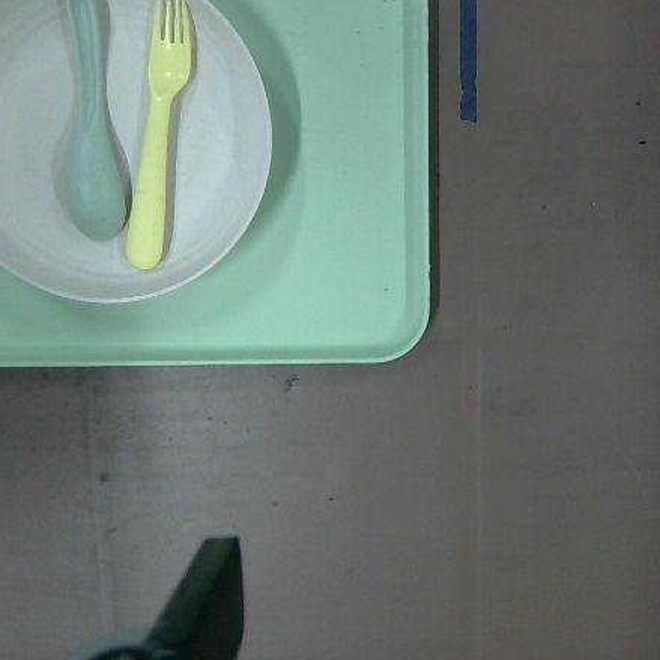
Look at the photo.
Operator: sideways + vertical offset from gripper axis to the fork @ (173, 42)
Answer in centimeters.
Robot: left 14.8 and up 18.7
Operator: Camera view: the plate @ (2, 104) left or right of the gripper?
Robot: left
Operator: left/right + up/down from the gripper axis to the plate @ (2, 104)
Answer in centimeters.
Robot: left 25.5 and up 15.2
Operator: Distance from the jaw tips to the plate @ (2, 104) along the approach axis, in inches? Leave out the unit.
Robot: 11.0
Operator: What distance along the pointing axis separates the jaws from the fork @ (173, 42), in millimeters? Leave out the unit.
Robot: 275
